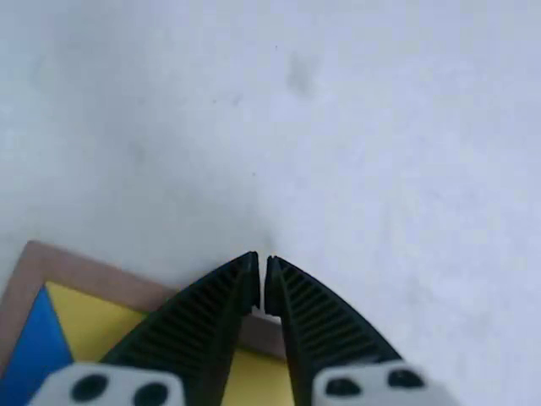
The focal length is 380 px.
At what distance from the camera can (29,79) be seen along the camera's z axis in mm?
146

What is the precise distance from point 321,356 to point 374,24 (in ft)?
0.456

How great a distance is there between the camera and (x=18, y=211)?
13.8 centimetres

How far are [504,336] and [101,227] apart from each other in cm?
15.7

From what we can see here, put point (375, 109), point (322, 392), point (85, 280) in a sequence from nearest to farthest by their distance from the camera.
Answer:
point (322, 392), point (85, 280), point (375, 109)

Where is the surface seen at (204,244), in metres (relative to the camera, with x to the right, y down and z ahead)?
(-0.028, 0.015, 0.142)

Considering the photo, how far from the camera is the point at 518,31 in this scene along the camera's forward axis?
17.0 cm

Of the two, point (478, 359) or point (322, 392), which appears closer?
point (322, 392)

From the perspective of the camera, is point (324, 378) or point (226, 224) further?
point (226, 224)

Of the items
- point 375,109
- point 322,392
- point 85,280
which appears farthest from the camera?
point 375,109

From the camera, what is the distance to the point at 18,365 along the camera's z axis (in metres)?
0.128

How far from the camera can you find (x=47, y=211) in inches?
5.51

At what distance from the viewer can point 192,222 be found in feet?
0.468

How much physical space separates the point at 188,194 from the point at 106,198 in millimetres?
31

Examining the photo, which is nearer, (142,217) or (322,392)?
(322,392)

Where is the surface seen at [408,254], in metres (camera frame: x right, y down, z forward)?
(0.050, 0.020, 0.148)

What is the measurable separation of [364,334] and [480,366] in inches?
3.18

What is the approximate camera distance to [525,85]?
0.543ft

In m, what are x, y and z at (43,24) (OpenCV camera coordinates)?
(-0.094, -0.071, 0.151)

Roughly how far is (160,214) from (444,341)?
116mm

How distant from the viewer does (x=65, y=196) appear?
142 mm

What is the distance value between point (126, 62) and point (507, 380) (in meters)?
0.189

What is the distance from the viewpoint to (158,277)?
0.140 meters
